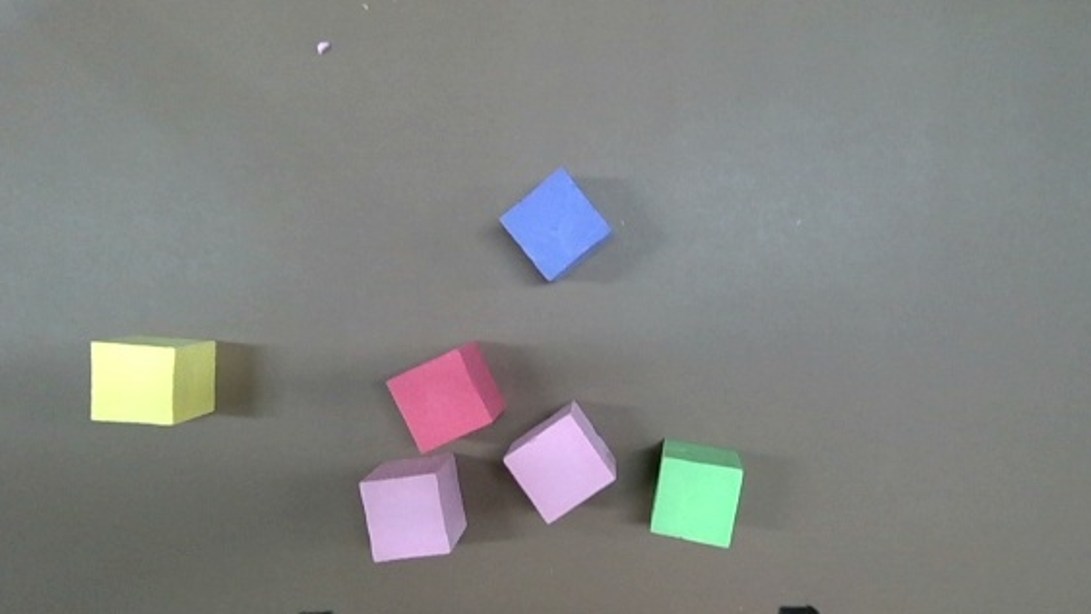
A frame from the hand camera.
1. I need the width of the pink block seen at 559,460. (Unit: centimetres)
The pink block seen at 559,460: about 6.7 centimetres.
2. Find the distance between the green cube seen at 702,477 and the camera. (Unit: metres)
Estimated at 0.552 metres.
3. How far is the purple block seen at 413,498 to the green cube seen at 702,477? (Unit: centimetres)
About 21.3 centimetres apart.
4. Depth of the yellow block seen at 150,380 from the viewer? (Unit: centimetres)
Around 55.0 centimetres.
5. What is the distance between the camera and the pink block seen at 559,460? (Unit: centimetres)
The camera is 55.0 centimetres from the pink block seen at 559,460.
